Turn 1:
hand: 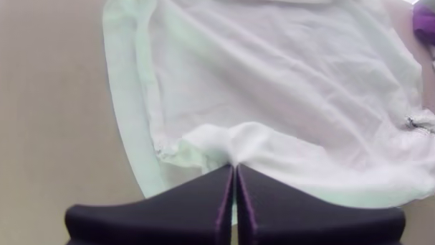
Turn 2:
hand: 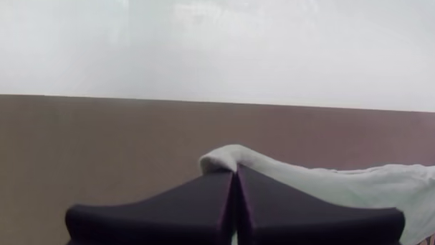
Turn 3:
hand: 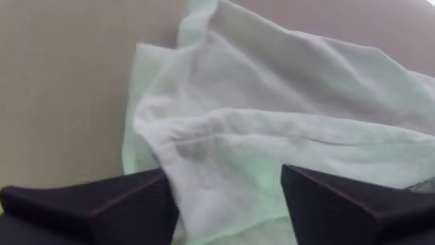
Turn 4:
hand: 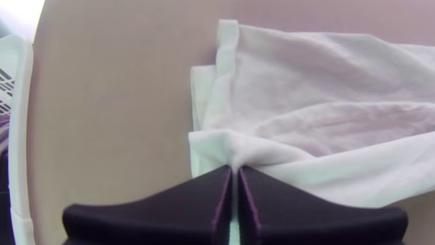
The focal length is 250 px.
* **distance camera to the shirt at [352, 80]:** 22 centimeters
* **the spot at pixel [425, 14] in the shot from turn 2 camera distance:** 34 centimeters
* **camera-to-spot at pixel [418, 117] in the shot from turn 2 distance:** 32 centimeters
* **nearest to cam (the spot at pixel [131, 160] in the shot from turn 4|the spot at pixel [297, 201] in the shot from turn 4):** the spot at pixel [297, 201] in the shot from turn 4
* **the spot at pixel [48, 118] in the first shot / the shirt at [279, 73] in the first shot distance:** 29 centimeters
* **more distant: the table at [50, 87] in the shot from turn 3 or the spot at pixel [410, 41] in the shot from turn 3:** the spot at pixel [410, 41] in the shot from turn 3
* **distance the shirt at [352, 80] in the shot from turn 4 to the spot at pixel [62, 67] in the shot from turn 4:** 32 centimeters
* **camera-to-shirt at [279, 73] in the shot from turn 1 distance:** 31 centimeters
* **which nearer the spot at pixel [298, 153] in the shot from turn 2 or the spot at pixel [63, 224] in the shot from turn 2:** the spot at pixel [63, 224] in the shot from turn 2
